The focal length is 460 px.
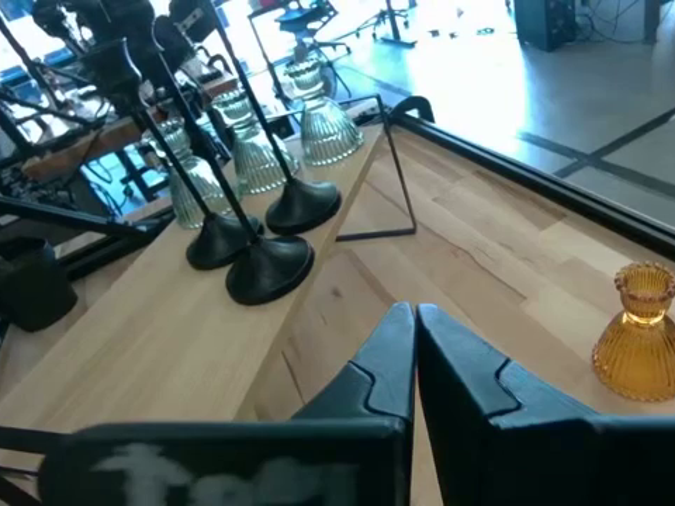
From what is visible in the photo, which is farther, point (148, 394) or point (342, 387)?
point (148, 394)

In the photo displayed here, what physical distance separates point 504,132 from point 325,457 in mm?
2706

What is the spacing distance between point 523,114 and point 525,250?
2.39m

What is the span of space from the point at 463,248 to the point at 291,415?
0.852ft

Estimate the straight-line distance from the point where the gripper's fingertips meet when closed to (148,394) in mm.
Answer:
232

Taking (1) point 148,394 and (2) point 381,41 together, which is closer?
(1) point 148,394

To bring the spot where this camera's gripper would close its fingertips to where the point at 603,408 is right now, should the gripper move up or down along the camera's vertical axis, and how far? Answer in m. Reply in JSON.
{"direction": "down", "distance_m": 0.096}

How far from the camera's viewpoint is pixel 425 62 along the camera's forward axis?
381.3cm

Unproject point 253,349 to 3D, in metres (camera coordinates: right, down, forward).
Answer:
(-0.050, 0.059, 0.286)

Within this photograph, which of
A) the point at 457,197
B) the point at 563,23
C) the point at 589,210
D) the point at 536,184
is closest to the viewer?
the point at 589,210

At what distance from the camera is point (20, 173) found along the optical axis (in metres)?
1.64

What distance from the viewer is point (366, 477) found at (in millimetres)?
34

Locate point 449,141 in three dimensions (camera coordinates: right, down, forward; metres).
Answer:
(0.178, -0.178, 0.717)

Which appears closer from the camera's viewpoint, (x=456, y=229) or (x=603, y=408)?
(x=603, y=408)

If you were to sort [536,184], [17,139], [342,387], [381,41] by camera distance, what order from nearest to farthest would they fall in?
1. [342,387]
2. [536,184]
3. [17,139]
4. [381,41]

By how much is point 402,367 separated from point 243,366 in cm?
22.1

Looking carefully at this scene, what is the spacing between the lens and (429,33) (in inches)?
167.44

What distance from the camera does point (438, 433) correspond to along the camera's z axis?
0.08 metres

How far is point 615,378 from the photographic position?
0.32 m

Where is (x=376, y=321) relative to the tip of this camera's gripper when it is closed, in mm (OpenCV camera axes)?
(20, 52, 369)

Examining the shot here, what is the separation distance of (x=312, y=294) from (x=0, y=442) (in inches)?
13.24

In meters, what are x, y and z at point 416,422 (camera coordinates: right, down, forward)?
(0.065, 0.137, 0.365)

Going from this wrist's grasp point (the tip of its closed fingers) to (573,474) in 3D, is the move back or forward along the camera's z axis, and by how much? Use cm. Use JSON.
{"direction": "back", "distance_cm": 6.8}

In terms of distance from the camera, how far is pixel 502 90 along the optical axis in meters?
2.92

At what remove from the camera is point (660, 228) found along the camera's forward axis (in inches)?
16.43

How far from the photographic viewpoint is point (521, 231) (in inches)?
19.94
